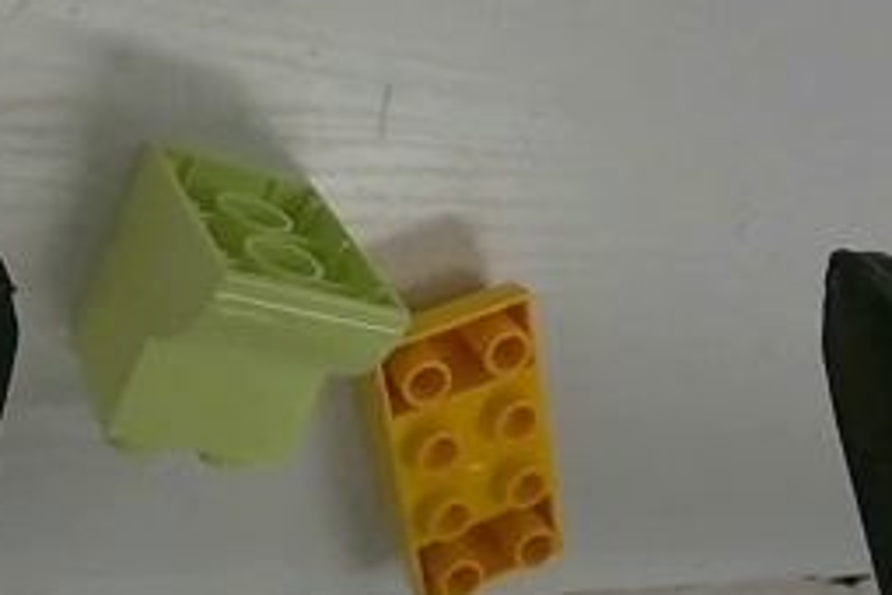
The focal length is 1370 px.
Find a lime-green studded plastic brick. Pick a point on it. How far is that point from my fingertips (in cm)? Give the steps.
Where the fingertips would meet: at (407, 281), depth: about 14.9 cm
Lime-green studded plastic brick: at (229, 295), depth: about 19.5 cm
Forward = object depth - fingertip depth = 19.5 - 14.9 = 4.6 cm
Right of the fingertips: about -2.7 cm
Down from the fingertips: about 0.7 cm
Straight-line distance = sqrt(forward^2 + right^2 + down^2) = sqrt(4.6^2 + (-2.7)^2 + 0.7^2) = 5.4 cm
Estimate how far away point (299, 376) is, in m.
0.21
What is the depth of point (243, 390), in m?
0.21
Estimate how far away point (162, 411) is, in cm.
21.3
